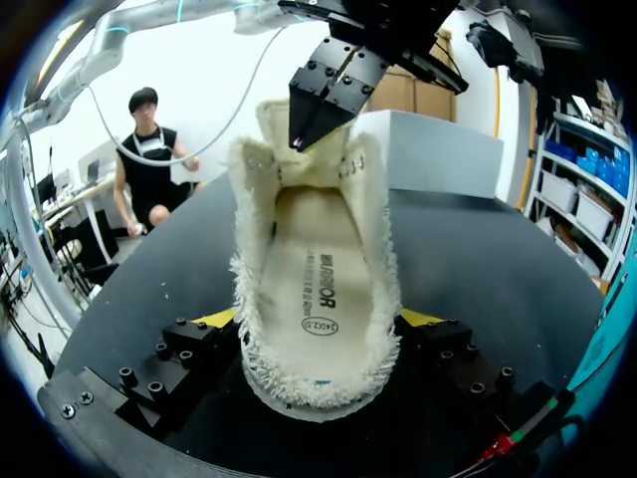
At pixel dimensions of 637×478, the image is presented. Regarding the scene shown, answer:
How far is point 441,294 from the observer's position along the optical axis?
139mm

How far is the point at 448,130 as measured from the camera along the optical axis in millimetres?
295

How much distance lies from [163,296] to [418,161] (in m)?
0.408

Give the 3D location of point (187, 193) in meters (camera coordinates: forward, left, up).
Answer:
(1.125, 0.821, 0.269)

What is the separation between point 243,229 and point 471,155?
43.2cm

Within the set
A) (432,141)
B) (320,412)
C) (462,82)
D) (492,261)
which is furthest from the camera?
(432,141)

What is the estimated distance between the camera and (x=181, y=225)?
241 mm

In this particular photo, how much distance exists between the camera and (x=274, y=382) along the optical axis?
6.7 centimetres

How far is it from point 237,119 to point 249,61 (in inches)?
19.32

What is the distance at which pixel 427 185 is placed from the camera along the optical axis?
35.5 centimetres

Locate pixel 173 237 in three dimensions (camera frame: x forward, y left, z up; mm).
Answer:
(214, 176, -1)

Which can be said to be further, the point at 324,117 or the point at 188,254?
the point at 188,254

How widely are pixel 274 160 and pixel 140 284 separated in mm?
170

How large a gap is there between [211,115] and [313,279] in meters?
1.722

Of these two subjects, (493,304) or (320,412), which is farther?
(493,304)

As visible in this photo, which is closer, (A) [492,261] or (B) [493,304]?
(B) [493,304]

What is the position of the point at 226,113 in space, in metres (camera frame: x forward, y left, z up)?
(1.293, 0.697, 0.936)

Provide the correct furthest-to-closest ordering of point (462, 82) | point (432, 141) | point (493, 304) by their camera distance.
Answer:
point (432, 141) → point (493, 304) → point (462, 82)

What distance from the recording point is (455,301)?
13.1 cm

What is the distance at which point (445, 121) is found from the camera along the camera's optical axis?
286 mm

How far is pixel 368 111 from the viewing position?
3.931ft

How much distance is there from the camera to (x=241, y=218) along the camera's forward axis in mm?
100
